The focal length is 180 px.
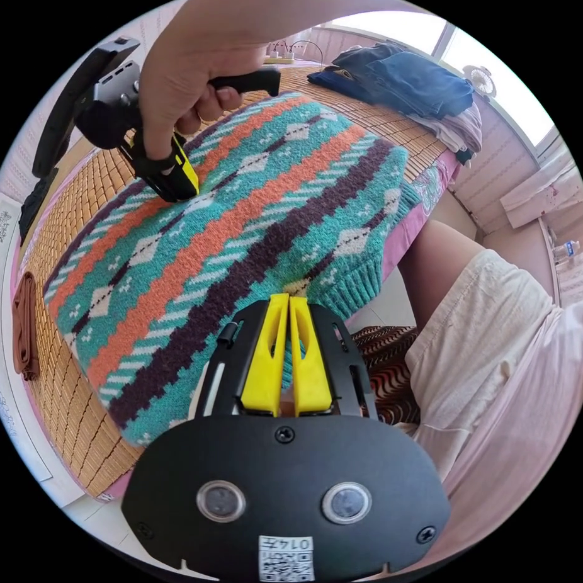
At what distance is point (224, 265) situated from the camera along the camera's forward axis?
143 millimetres

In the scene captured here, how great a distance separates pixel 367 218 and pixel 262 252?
114 millimetres

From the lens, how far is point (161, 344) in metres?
0.122

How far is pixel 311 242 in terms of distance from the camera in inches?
6.17

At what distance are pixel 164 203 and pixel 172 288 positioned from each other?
0.300ft

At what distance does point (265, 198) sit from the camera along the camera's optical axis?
0.507 feet

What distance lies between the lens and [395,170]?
167 millimetres

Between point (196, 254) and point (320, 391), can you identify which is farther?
point (196, 254)

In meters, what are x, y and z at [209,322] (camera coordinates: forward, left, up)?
(0.135, 0.067, -0.025)

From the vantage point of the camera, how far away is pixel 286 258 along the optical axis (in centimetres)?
15.3

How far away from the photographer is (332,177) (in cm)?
16.9

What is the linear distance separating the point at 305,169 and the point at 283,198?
0.048 meters

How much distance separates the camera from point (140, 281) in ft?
0.412

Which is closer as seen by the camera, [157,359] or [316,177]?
[157,359]

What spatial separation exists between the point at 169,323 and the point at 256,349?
9.8 centimetres

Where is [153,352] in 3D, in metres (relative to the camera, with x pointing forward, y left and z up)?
(0.119, 0.117, -0.051)

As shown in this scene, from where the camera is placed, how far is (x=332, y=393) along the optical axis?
63mm

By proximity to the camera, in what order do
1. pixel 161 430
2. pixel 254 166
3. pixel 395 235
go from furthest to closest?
1. pixel 395 235
2. pixel 254 166
3. pixel 161 430

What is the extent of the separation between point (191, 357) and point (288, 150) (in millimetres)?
230

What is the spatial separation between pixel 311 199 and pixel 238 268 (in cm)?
9.7

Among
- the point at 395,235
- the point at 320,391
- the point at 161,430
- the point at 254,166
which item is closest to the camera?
the point at 320,391

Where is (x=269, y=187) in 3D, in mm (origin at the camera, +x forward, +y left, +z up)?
(156, 22, 101)

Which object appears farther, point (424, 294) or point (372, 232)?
point (424, 294)
